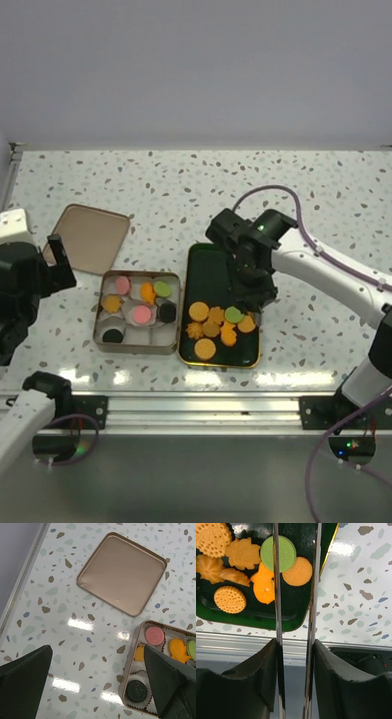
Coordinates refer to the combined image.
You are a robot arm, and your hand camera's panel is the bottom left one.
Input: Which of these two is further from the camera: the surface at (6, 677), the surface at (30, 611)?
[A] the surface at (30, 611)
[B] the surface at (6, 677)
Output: A
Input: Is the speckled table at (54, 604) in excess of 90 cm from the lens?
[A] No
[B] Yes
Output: A
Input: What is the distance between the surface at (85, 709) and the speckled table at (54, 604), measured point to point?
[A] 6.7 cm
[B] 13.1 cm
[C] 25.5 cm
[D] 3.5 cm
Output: C
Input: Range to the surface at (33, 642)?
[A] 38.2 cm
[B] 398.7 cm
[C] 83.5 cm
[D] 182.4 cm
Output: A
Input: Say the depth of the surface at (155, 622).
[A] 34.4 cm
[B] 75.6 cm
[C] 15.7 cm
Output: A
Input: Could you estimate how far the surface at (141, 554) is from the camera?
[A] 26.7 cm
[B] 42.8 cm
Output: B
